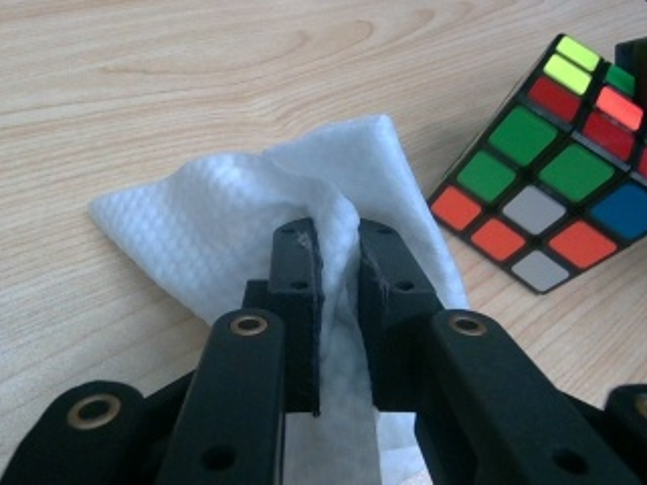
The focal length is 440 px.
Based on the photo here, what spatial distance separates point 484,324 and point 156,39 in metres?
0.18

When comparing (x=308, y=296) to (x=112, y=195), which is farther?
(x=112, y=195)

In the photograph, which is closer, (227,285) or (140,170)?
(227,285)

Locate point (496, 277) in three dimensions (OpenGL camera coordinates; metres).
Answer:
(0.064, -0.013, -0.169)

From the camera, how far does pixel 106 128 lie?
0.497 feet

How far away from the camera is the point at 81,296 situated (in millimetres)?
120

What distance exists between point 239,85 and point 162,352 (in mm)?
116

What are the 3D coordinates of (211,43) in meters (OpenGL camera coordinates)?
(-0.050, 0.088, -0.191)

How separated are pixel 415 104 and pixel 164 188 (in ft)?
0.47

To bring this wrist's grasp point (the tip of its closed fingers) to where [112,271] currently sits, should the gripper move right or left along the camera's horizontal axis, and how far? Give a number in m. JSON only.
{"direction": "left", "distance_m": 0.064}

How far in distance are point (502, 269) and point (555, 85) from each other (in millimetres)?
67

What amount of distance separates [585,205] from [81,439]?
14.1 cm

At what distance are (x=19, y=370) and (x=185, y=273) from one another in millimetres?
51

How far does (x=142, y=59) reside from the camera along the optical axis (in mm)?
174

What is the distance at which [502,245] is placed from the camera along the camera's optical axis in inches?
6.37

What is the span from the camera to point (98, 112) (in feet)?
0.51

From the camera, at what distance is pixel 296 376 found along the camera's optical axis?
0.249 ft

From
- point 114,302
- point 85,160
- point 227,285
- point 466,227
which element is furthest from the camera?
point 466,227

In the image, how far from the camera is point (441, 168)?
192 mm

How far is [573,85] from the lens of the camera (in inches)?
5.48

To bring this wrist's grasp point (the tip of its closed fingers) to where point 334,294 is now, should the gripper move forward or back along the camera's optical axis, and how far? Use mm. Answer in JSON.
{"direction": "back", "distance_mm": 27}

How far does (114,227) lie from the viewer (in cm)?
11.2

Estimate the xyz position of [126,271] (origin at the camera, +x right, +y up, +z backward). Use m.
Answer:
(-0.059, -0.009, -0.127)

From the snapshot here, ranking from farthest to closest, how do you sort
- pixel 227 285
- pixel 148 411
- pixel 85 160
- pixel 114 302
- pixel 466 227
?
1. pixel 466 227
2. pixel 85 160
3. pixel 114 302
4. pixel 227 285
5. pixel 148 411

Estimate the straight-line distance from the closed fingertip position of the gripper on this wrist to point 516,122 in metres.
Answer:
0.07

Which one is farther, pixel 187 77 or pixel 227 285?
pixel 187 77

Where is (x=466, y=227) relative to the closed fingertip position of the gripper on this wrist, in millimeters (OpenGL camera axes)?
(51, 13, -52)
